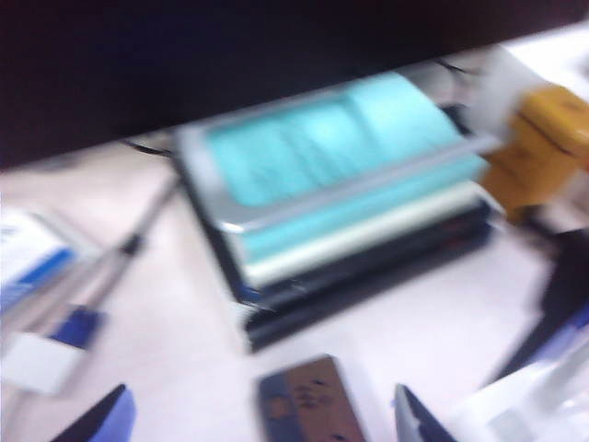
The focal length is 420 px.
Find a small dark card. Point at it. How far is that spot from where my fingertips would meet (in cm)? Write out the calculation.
Where the fingertips would meet: pixel (261, 389), depth ≈ 9.5 cm
Small dark card: pixel (309, 401), depth ≈ 32.7 cm
Forward = object depth - fingertip depth = 32.7 - 9.5 = 23.2 cm
Right of the fingertips ≈ 1.5 cm
Down from the fingertips ≈ 10.2 cm
Straight-line distance = √(forward² + right² + down²) = √(23.2² + 1.5² + 10.2²) = 25.4 cm
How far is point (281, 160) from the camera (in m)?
0.389
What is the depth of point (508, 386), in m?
0.154
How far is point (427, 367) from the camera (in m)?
0.384
